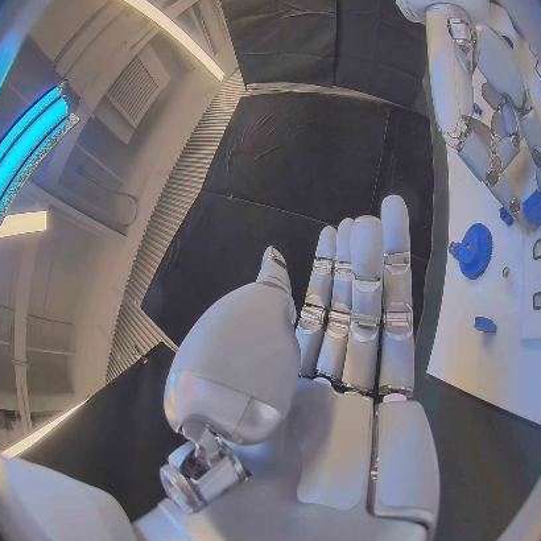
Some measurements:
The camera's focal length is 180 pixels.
Estimate how far the surface at column 363, row 202 lies from the surface at column 182, row 238 in the physical scene. Answer: 103.9 centimetres
What depth would a depth sensor at the camera report for the surface at column 172, row 98? Answer: 159.5 centimetres
Depth to the surface at column 298, row 224, please. Answer: 81.1 centimetres
I'd like to know which is nearer the camera: the surface at column 343, row 162 or the surface at column 264, row 102. Answer: The surface at column 343, row 162
From the camera's point of view, is the surface at column 182, row 238 more than 200 centimetres away? Answer: No
Which is more close to camera, the surface at column 292, row 83 or the surface at column 363, row 202? Answer: The surface at column 363, row 202
